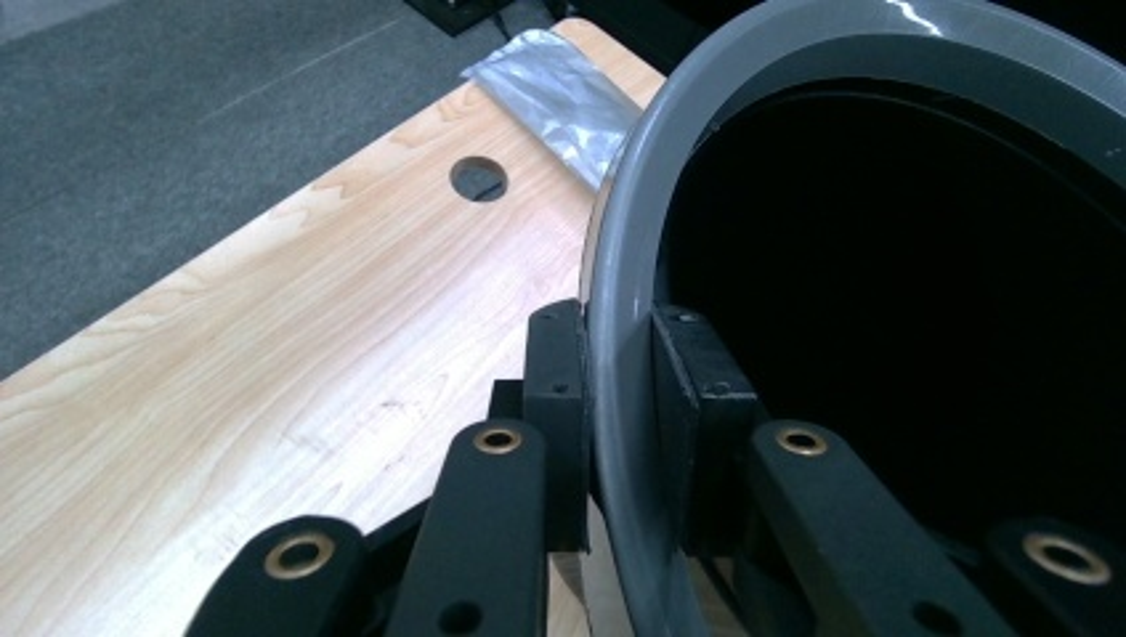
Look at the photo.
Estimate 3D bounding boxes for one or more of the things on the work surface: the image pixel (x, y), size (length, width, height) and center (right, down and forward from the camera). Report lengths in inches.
1. silver plastic bag: [540, 78]; [6.7, 3.7, 1.5]; [0.0, -7.8, 20.7] in

